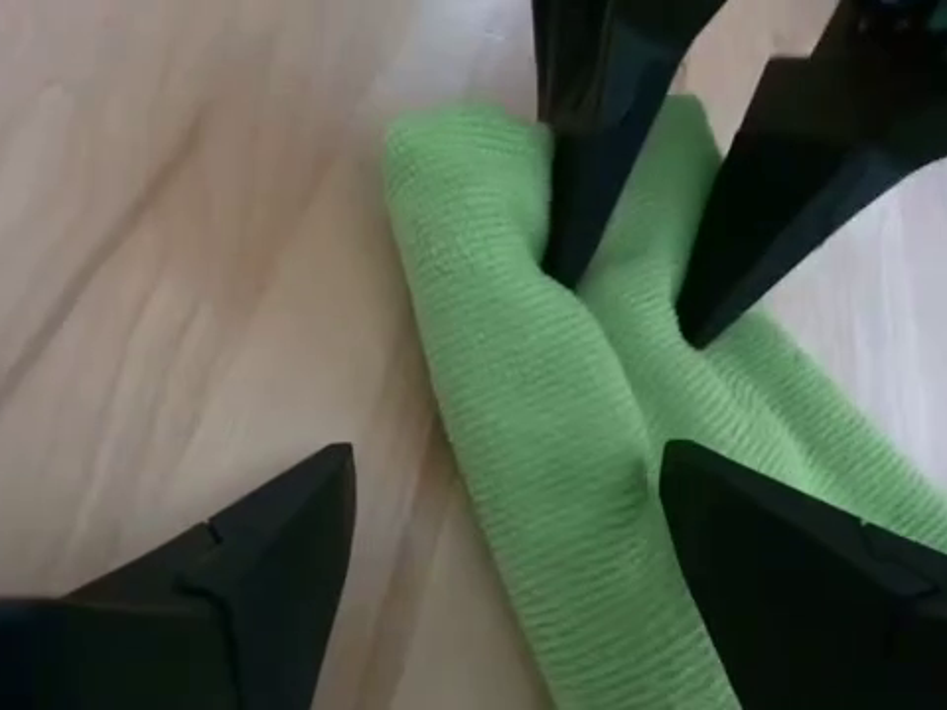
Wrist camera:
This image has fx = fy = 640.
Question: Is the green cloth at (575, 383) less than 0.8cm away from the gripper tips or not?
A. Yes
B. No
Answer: B.

